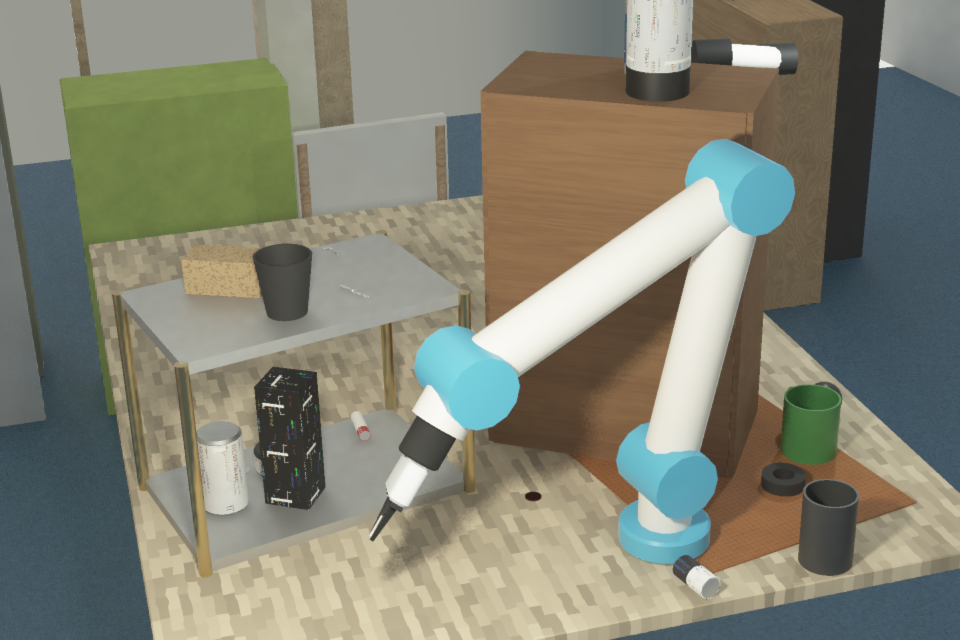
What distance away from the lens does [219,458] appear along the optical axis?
2.165 metres

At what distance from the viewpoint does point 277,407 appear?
2.156m

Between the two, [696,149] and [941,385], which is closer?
[696,149]

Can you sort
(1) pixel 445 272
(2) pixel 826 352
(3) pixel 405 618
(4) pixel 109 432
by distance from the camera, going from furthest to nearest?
(2) pixel 826 352
(4) pixel 109 432
(1) pixel 445 272
(3) pixel 405 618

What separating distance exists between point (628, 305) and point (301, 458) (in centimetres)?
51.5

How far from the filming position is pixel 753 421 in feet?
8.032

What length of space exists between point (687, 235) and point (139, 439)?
877mm

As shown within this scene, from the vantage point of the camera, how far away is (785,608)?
11.648 feet

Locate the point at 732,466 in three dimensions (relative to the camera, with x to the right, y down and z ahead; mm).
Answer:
(373, 217, 2292)

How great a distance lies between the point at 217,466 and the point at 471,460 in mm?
367

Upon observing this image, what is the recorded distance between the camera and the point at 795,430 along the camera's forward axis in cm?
231.5

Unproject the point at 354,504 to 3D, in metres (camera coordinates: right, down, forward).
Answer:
(-0.181, 0.265, 2.229)

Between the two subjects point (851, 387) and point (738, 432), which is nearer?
point (738, 432)

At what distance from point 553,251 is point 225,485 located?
574 mm

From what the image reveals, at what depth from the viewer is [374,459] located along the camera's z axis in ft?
7.684

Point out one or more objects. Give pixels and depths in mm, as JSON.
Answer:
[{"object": "battery", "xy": [360, 426], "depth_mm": 2398}]

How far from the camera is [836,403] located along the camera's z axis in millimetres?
2339

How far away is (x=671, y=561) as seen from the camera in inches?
82.50
